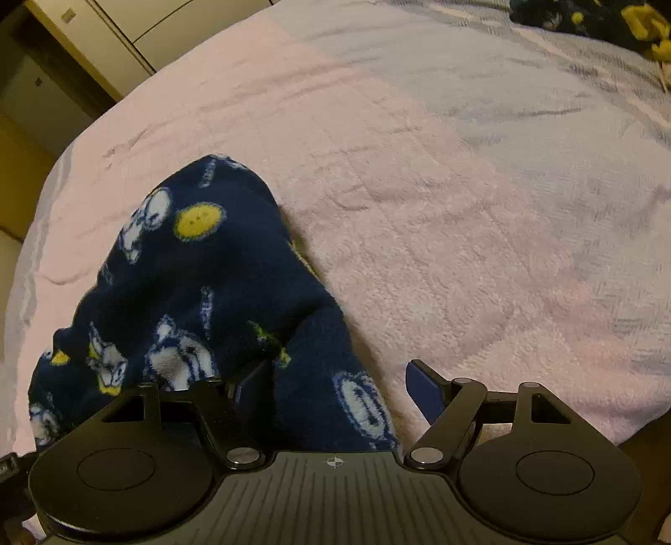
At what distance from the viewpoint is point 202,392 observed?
0.277ft

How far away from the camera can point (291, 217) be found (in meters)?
0.20

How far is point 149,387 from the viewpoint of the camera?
0.08m

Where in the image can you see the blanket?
[440,234]

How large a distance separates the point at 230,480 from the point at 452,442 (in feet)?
0.19

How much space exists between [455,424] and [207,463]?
0.07 meters

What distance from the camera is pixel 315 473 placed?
0.05m

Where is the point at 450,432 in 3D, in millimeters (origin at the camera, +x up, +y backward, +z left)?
(-44, -61, -35)

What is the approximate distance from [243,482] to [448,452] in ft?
0.17

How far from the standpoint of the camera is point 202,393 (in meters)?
0.08

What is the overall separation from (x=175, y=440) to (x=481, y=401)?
0.319ft

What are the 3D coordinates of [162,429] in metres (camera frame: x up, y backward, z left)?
(-0.044, -0.058, 0.048)

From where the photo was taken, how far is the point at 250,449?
5.7cm

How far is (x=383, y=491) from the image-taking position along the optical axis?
44 millimetres

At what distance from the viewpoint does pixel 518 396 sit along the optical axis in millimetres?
72
